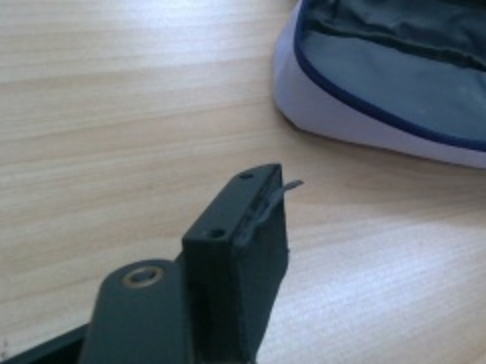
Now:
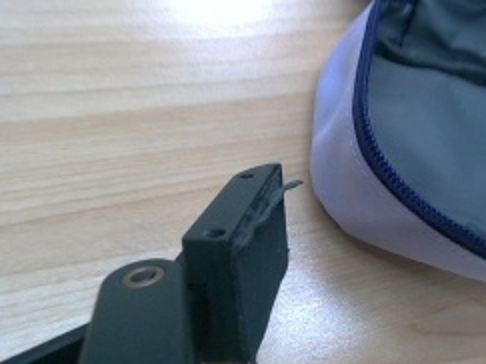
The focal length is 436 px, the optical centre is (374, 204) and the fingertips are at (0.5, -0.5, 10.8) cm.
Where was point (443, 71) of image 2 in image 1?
[361, 38]
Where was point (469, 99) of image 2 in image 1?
[382, 55]
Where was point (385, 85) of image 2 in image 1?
[322, 48]
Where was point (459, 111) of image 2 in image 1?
[376, 63]
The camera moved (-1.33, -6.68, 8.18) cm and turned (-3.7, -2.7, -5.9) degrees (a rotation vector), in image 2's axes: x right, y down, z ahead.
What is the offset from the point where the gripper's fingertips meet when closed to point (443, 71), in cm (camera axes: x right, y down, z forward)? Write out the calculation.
In image 1: (361, 38)
Lens distortion: small
With the camera's turn undone = (361, 38) rotated by (3.7, 2.7, 5.9) degrees = (401, 5)
Shift in y = 5 − 71 = -66 px
Pixels from centre = 5 − 204 = -199 px
Depth = (focal length × move down − pixels from centre × move ahead) ÷ shift = (436 × (-6.68) − (-199) × 8.18) ÷ (-66) = (-2912.48 − (-1627.82)) ÷ (-66) = -1284.66 ÷ (-66) = 19.5 cm
Right of the camera = (x − centre x) × depth ÷ focal length = (443 − 374) × 19.5 ÷ 436 = 3.1 cm
Down from the camera = (y − centre y) × depth ÷ focal length = (71 − 204) × 19.5 ÷ 436 = -5.9 cm
From the fingertips = (right, down, depth) − fingertips = (3.1, -5.9, 19.5) − (0.5, -0.5, 10.8) = (2.6, -5.4, 8.7) cm
Between the fingers? no
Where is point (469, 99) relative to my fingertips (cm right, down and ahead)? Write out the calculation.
In image 1: (382, 55)
Lens distortion: small
With the camera's turn undone = (382, 55) rotated by (3.7, 2.7, 5.9) degrees = (420, 25)
Shift in y = 25 − 99 = -74 px
Pixels from centre = 25 − 204 = -179 px
Depth = (focal length × move down − pixels from centre × move ahead) ÷ shift = (436 × (-6.68) − (-179) × 8.18) ÷ (-74) = (-2912.48 − (-1464.22)) ÷ (-74) = -1448.26 ÷ (-74) = 19.6 cm
Right of the camera = (x − centre x) × depth ÷ focal length = (469 − 374) × 19.6 ÷ 436 = 4.3 cm
Down from the camera = (y − centre y) × depth ÷ focal length = (99 − 204) × 19.6 ÷ 436 = -4.7 cm
From the fingertips = (right, down, depth) − fingertips = (4.3, -4.7, 19.6) − (0.5, -0.5, 10.8) = (3.8, -4.2, 8.8) cm
Between the fingers? no
